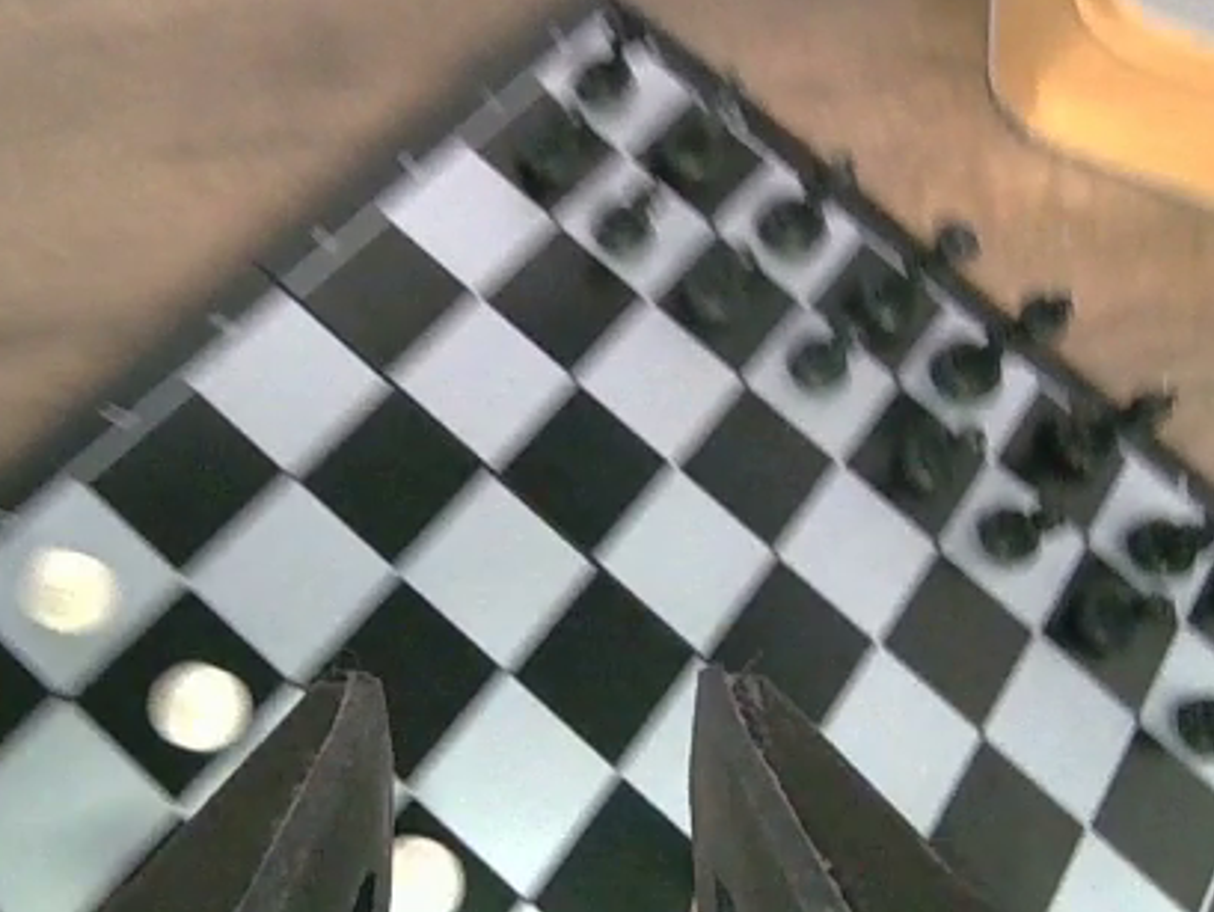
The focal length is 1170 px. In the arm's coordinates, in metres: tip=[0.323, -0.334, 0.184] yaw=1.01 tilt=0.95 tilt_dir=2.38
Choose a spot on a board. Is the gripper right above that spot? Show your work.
Board: pixel (595, 405)
Where the gripper would land: (328, 870)
Error right in the picture ≈ 0.055 m
Error up in the picture ≈ 0.102 m
Picture right, in the arm's axes = (cos(yaw), sin(yaw)) = (cos(1.01), sin(1.01)) = (0.532, 0.847)
Picture up, in the arm's axes = (-sin(yaw), cos(yaw)) = (-0.847, 0.532)
Move = error right * picture right + error up * picture up = 0.055 * (0.532, 0.847) + 0.102 * (-0.847, 0.532) = (-0.057, 0.101) m
Target = tip + move = (0.323, -0.334) + (-0.057, 0.101) = (0.266, -0.233) m
Distance to move = sqrt((-0.057)^2 + 0.101^2) = 0.116 m
Lined up (within 0.02 m)? 0.116 >= 0.02, so no
